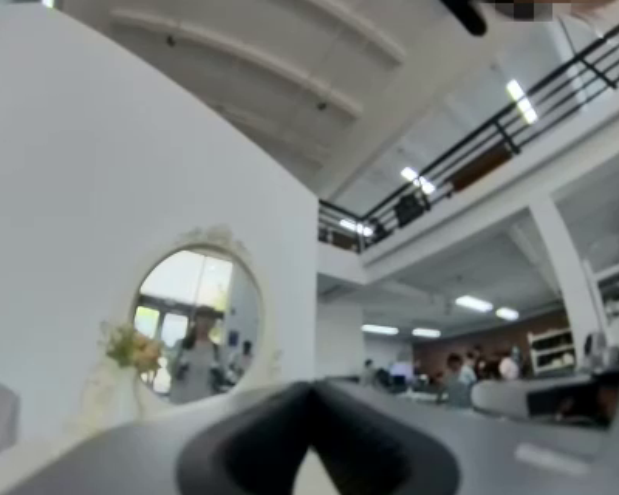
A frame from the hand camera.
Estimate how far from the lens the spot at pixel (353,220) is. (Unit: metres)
Close to 3.999 metres.
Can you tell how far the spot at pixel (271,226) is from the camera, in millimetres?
Around 1066 millimetres.
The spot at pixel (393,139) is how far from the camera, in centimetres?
About 415.5 centimetres.
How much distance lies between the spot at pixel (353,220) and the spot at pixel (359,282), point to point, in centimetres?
Around 124.7 centimetres, point to point.
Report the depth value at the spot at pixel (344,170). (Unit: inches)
I'd estimate 197.0 inches.
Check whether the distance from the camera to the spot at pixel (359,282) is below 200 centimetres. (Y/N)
N.
